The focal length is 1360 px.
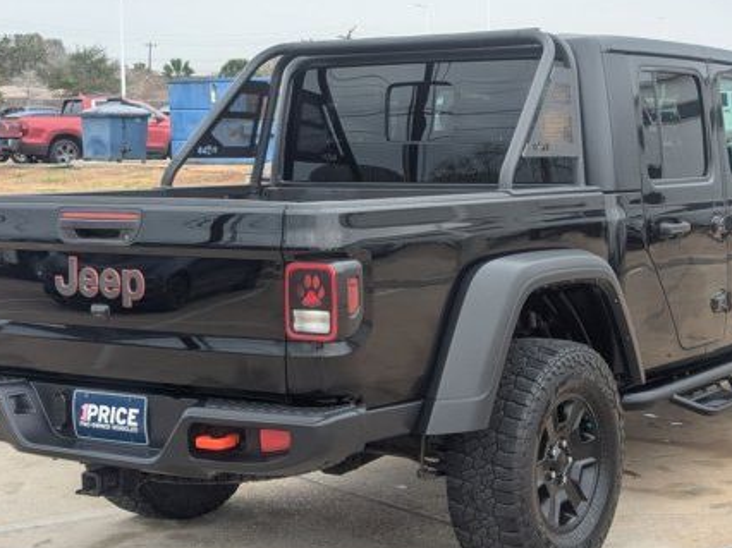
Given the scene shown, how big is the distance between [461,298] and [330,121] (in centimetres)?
180

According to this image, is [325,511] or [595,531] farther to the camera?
[325,511]

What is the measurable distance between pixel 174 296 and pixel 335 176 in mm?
1837

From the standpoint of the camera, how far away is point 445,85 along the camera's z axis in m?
5.43

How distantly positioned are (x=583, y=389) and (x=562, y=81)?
122 cm

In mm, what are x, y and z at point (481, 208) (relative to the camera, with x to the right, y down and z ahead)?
(363, -204, 4268)

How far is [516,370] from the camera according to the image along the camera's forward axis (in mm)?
4336

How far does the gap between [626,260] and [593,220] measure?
0.27 metres

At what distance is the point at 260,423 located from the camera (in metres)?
3.76

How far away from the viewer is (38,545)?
5053mm

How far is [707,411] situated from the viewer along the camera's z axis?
5445 mm

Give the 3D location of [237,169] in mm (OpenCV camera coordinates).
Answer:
(-561, -460, 6038)

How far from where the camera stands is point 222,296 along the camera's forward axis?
12.8ft

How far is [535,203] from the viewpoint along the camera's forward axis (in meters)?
4.52

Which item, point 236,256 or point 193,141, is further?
point 193,141

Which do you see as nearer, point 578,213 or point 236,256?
point 236,256

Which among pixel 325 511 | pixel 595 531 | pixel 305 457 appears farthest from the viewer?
pixel 325 511

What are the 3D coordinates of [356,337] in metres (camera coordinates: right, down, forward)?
(-0.03, 0.18, 3.82)

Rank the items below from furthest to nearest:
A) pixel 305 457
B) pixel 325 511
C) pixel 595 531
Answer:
pixel 325 511 → pixel 595 531 → pixel 305 457

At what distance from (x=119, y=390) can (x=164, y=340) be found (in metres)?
0.25

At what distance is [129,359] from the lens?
4111mm

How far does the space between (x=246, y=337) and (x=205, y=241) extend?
0.30 m

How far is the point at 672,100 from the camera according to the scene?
5567 mm
